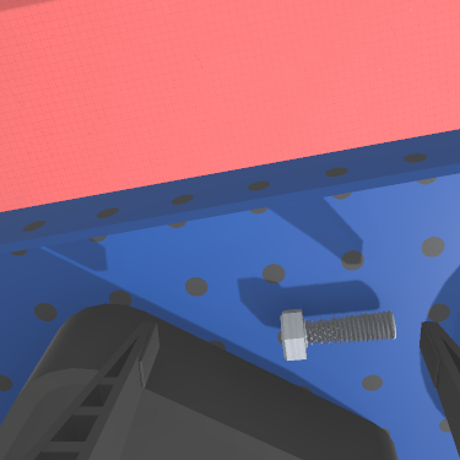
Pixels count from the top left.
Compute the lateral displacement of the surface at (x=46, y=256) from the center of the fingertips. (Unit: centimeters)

left by 6.7

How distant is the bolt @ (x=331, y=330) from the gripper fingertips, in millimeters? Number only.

15

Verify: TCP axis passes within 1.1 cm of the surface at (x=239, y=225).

nope

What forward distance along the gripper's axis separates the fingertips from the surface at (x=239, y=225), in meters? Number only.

0.015

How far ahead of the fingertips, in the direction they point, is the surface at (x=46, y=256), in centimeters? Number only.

1.4

